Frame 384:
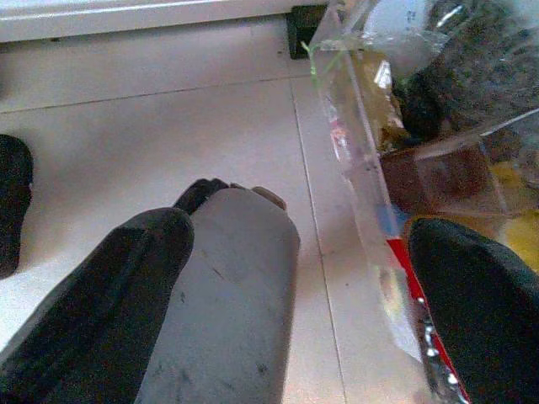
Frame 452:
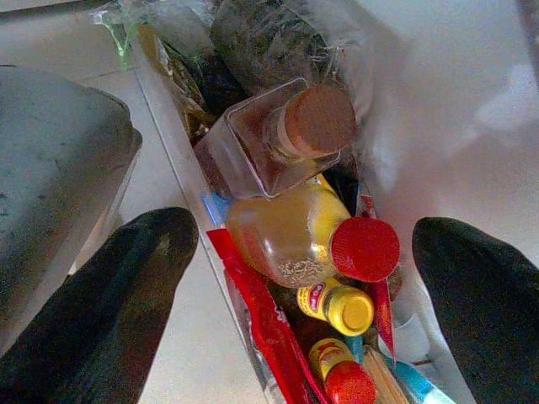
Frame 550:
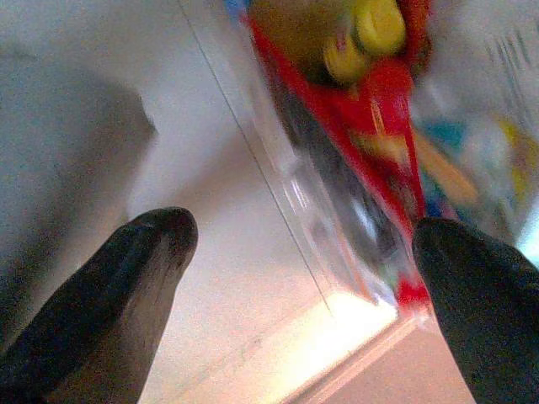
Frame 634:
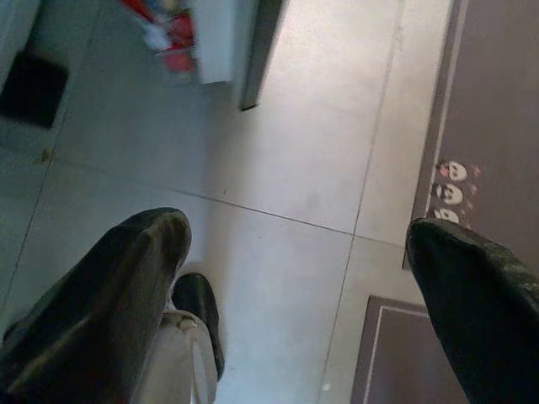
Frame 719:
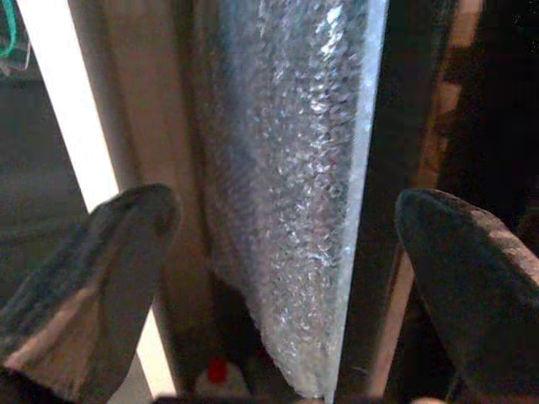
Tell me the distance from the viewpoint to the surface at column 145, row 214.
0.078 metres or so.

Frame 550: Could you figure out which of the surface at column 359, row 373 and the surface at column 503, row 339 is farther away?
That would be the surface at column 359, row 373.

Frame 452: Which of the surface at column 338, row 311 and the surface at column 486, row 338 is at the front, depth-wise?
The surface at column 486, row 338, it seems.

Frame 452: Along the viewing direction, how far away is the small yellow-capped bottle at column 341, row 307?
About 0.234 metres.

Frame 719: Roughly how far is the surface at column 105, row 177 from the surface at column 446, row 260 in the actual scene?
~0.165 metres

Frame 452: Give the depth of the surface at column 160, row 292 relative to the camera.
0.079 metres or so.

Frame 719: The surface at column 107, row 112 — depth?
It's roughly 0.180 metres from the lens.

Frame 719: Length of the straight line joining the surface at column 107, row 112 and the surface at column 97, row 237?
Roughly 0.137 metres.

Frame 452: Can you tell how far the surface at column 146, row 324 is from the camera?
0.071 metres from the camera.

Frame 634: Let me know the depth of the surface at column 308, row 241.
The surface at column 308, row 241 sits about 0.644 metres away.

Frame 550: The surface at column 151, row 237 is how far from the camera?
About 0.074 metres.

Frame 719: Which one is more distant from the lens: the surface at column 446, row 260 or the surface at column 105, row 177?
The surface at column 105, row 177.

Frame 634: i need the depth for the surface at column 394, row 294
0.663 metres, roughly.

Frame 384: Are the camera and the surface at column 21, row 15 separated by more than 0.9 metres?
No

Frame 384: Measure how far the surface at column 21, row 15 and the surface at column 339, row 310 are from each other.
I'd say 0.567 metres.

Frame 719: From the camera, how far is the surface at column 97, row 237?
The depth is 0.065 metres.

